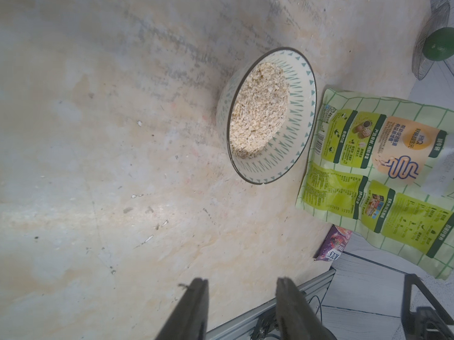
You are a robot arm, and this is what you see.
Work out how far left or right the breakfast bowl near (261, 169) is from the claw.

My estimate is 2.8 cm to the right.

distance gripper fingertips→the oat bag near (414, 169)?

About 27.6 cm straight-line.

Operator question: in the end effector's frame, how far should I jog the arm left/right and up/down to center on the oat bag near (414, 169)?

You'd move 22.1 cm to the right and 3.0 cm down.

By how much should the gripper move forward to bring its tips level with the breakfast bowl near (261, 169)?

Still 13.7 cm.

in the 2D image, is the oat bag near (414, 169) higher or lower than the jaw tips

In the 2D image, the oat bag near (414, 169) appears higher than the jaw tips.

